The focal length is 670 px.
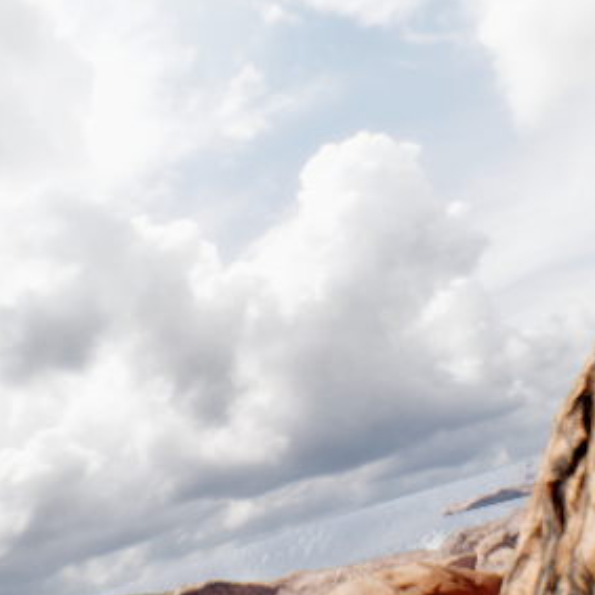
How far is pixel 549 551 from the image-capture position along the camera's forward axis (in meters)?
18.7

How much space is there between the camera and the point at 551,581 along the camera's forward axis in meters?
17.9

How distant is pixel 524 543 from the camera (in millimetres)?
20388

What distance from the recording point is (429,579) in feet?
86.6

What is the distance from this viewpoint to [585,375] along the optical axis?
1911cm

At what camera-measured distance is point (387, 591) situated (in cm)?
2625

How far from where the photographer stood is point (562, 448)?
19004 mm

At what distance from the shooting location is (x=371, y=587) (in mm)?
26616
